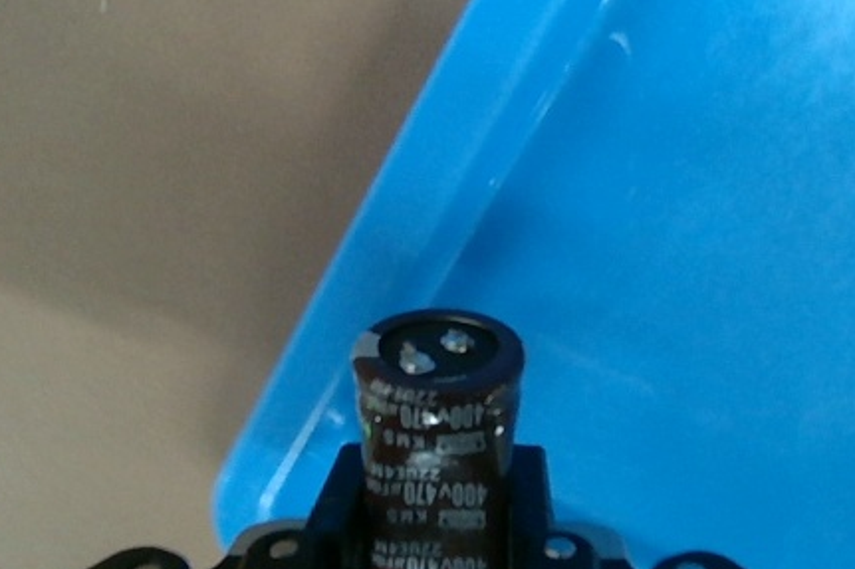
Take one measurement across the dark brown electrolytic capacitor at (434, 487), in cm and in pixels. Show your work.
Physical size ≈ 2.4 cm
Opposite edges: (366, 487), (504, 487)
Apparent size = 504 − 366 = 138 px
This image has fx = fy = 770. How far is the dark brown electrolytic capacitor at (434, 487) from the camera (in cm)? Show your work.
Distance from the camera = focal length × physical size / apparent size = 770 × 2.4 / 138 = 13.4 cm
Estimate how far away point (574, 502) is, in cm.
20.3
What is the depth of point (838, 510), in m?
0.197
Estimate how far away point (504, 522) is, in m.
0.136
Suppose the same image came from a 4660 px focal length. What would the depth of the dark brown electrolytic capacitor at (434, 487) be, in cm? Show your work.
Distance from the camera = focal length × physical size / apparent size = 4660 × 2.4 / 138 = 81.0 cm
